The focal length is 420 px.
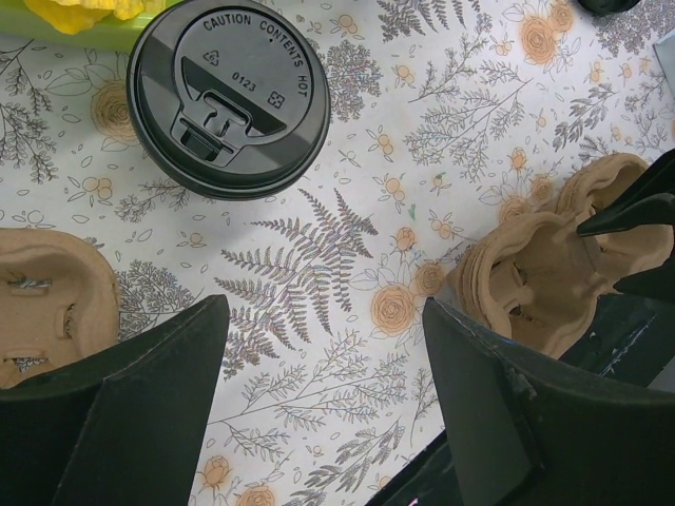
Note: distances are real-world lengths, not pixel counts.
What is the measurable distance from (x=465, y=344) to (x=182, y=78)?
0.147m

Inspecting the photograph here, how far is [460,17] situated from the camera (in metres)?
0.355

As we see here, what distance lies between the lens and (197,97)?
0.560 feet

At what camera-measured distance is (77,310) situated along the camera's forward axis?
0.236 metres

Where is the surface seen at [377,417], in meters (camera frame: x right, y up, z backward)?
(0.038, -0.127, -0.325)

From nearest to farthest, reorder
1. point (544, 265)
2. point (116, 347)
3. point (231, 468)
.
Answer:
point (116, 347) < point (231, 468) < point (544, 265)

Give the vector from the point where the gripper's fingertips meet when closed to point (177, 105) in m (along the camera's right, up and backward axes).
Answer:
(-0.058, 0.078, -0.013)

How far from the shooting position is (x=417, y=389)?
337 mm

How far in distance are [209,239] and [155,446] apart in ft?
0.673

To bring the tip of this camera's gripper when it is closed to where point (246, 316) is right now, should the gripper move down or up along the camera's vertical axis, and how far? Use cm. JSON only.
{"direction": "down", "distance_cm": 2.4}

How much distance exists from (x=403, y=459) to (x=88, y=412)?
317mm

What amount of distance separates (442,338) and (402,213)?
0.707ft

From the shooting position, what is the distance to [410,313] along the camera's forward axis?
1.102 ft

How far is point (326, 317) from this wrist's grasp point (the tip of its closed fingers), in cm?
16.4

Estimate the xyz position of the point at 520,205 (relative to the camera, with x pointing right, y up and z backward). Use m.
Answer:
(0.174, 0.047, -0.375)

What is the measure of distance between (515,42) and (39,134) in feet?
1.276

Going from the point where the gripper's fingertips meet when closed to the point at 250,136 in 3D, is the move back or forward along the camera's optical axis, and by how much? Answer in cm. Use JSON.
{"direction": "forward", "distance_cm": 2.7}

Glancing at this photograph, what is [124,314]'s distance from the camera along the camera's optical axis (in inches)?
10.44

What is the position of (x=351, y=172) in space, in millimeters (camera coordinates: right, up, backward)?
(17, 65, -319)

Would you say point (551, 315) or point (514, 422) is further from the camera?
point (551, 315)

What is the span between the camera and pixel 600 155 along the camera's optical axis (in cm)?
41.0

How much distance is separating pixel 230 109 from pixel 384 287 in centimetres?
19.5

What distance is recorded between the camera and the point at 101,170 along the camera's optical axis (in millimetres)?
261

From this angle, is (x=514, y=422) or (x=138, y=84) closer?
(x=514, y=422)

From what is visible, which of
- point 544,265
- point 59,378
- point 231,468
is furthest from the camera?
point 544,265

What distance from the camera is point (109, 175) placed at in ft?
0.862

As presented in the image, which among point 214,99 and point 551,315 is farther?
point 551,315
